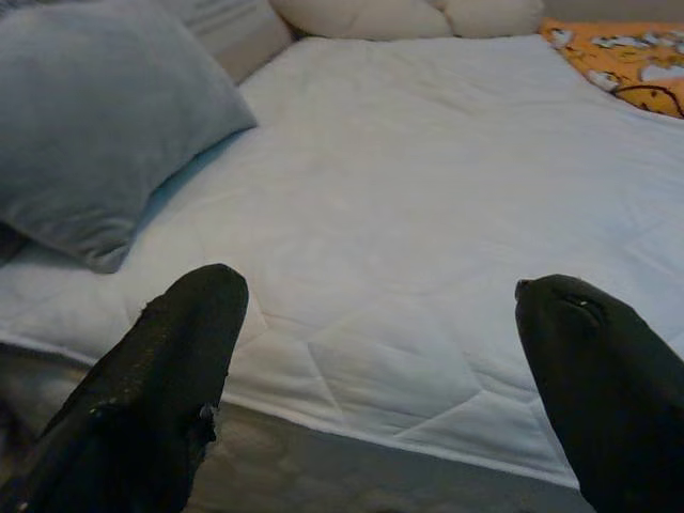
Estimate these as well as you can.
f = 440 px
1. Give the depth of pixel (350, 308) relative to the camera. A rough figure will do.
0.40 m.
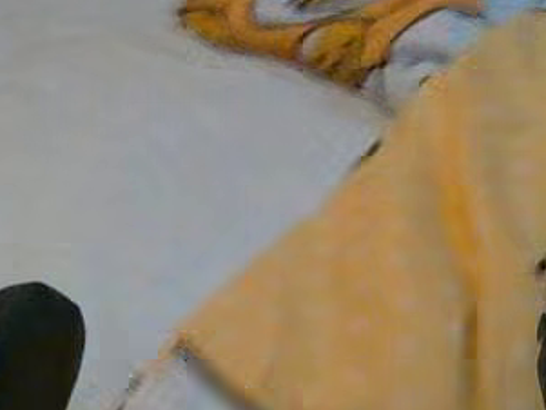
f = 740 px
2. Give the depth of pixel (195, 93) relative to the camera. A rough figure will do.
0.70 m.
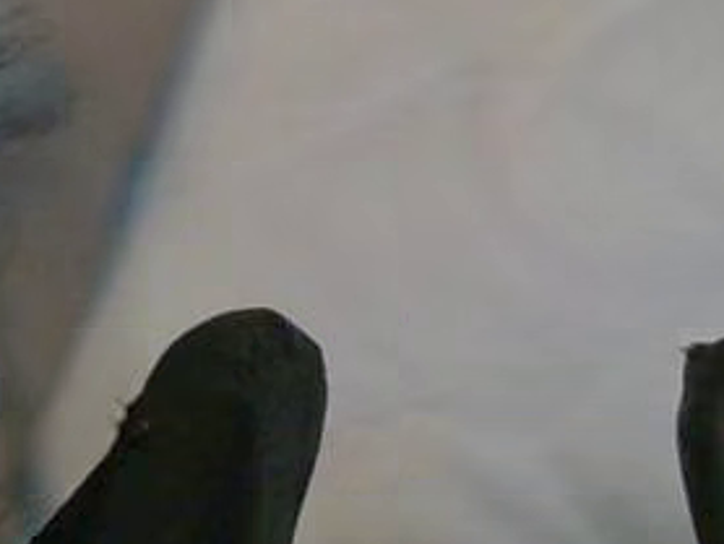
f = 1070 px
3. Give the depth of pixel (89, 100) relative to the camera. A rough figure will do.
0.36 m.
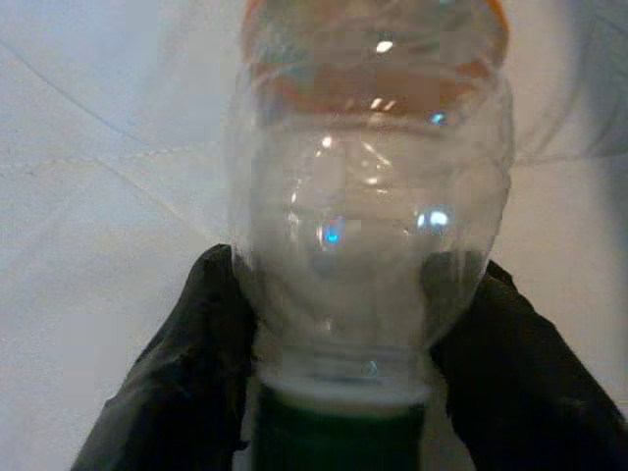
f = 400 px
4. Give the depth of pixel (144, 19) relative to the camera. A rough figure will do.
0.12 m.
